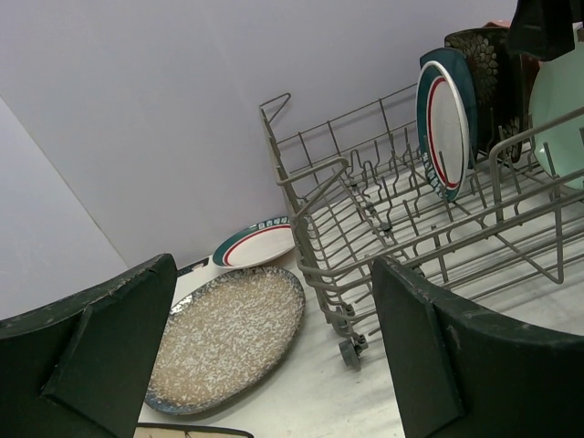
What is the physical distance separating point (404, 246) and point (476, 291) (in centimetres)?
18.2

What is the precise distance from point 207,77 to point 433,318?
0.650 meters

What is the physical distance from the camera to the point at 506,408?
0.061 metres

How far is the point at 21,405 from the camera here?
0.067 m

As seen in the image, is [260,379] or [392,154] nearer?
[260,379]

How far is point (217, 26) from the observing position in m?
0.611

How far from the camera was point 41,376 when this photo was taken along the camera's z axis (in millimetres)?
70

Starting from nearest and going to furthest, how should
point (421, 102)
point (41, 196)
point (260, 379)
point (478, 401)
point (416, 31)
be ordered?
point (478, 401), point (260, 379), point (421, 102), point (41, 196), point (416, 31)

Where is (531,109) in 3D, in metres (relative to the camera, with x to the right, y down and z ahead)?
(0.348, -0.160, 0.500)

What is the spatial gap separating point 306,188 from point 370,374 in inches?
17.38

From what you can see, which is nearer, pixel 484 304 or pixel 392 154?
pixel 484 304

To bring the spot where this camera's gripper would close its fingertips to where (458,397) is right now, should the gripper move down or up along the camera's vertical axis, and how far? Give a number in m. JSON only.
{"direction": "down", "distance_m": 0.020}

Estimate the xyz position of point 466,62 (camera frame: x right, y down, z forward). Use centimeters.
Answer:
(24.9, -21.9, 48.5)

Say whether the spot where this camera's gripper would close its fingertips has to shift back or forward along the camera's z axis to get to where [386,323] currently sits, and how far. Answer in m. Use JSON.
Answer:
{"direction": "back", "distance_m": 0.023}

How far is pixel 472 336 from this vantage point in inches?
2.66

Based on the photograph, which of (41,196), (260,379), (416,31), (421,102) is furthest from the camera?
(416,31)

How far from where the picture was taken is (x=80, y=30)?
1.924ft

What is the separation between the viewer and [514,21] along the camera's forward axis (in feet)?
0.988

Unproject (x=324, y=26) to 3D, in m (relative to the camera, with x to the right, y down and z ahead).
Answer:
(0.070, -0.347, 0.631)

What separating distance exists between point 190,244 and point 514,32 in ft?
2.176

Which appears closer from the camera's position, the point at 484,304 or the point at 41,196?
the point at 484,304

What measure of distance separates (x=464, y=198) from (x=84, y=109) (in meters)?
0.672

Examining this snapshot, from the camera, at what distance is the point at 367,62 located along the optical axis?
26.21 inches

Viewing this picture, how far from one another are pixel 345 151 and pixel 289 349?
1.413ft

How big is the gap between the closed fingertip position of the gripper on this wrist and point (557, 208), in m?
0.288

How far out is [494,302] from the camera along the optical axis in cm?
40.1

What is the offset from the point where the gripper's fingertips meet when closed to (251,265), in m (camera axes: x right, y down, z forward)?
(-0.054, 0.058, 0.484)
